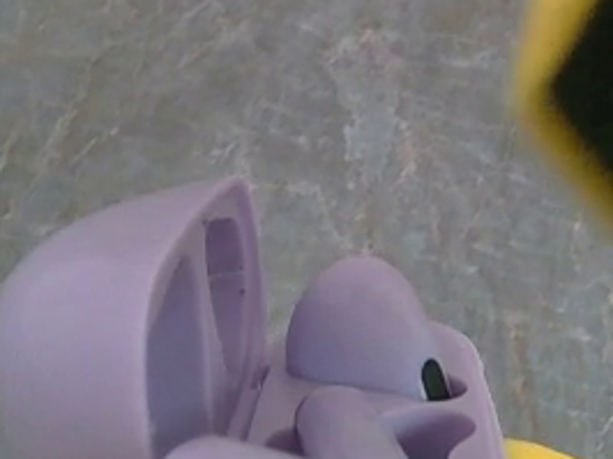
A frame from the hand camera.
Depth-wise, the pale purple short-stemmed earbud at pixel [369, 324] or the point at [14, 24]: which comes first?
Answer:
pale purple short-stemmed earbud at pixel [369, 324]
How much distance separates the camera from the point at [554, 178] (cm)? Just the number.
Answer:
35.5
Which lies at the greater depth: the point at [309, 411] or the point at [547, 317]?
Answer:
point at [547, 317]
distance from camera to the point at [199, 310] (cm)? Just the number.
Answer:
6.9
Pick the nearer of the point at [390, 446] and the point at [568, 310].
Answer:
point at [390, 446]
